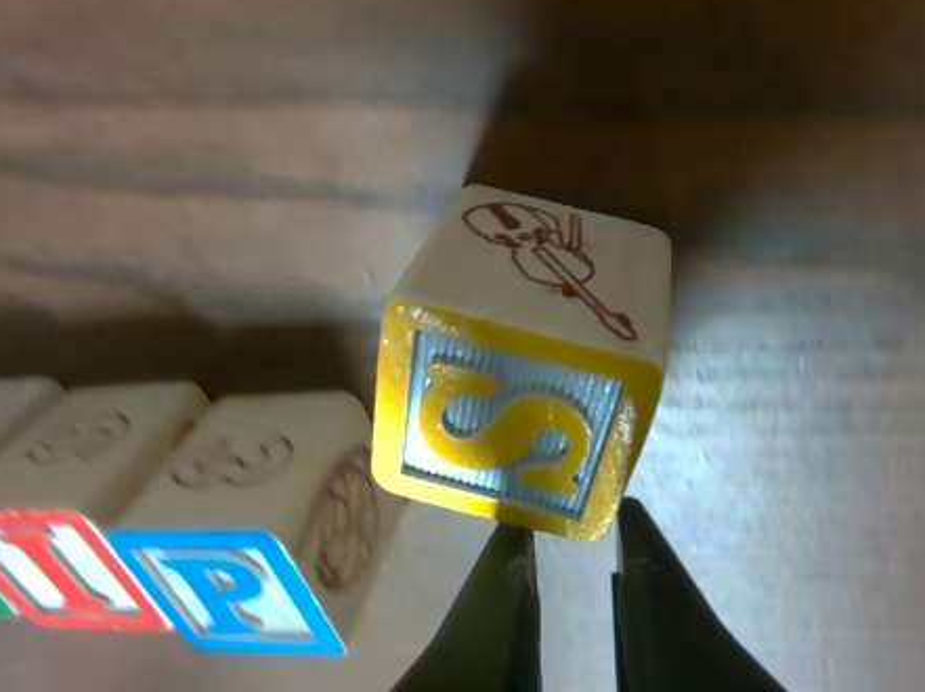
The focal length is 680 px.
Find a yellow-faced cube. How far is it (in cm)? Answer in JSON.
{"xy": [527, 315], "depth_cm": 7.5}
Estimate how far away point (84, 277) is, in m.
0.113
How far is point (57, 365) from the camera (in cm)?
12.6
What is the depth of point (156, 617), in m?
0.111
